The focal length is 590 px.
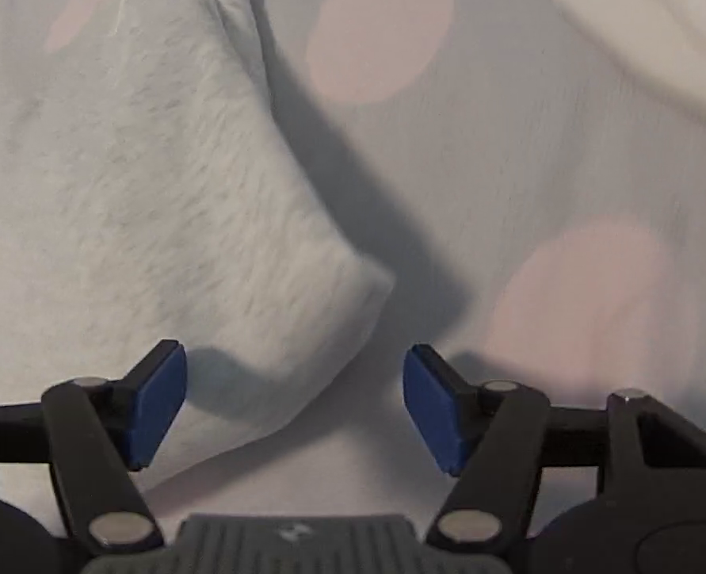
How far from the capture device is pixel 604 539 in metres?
0.057

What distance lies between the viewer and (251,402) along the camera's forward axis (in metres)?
0.150

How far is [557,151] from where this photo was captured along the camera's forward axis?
6.87 inches

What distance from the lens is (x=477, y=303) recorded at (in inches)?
7.05

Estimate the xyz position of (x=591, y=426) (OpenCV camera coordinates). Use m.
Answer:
(0.039, 0.024, 0.090)

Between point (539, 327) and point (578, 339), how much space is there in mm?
12

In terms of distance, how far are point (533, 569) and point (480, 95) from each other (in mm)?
167

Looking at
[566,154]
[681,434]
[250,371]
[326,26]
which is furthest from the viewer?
[326,26]

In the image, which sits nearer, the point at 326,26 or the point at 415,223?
the point at 415,223

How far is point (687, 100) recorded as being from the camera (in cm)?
15.2

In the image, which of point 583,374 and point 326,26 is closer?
point 583,374

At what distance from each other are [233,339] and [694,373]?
125 mm

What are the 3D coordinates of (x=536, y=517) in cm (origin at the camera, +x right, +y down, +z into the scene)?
(4.8, 6.1, 14.2)

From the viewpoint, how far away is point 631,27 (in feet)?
0.531

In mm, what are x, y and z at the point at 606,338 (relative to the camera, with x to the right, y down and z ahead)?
(72, 16, 157)

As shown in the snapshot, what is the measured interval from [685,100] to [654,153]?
0.020m

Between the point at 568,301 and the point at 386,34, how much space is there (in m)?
0.124

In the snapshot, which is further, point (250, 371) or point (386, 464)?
point (386, 464)

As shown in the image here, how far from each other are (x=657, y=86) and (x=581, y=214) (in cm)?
4.8

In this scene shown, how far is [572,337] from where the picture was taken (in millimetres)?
163

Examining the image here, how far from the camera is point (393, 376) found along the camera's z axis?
0.188m

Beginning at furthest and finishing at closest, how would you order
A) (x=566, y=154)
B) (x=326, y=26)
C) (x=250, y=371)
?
(x=326, y=26)
(x=566, y=154)
(x=250, y=371)

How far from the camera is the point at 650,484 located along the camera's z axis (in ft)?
0.213
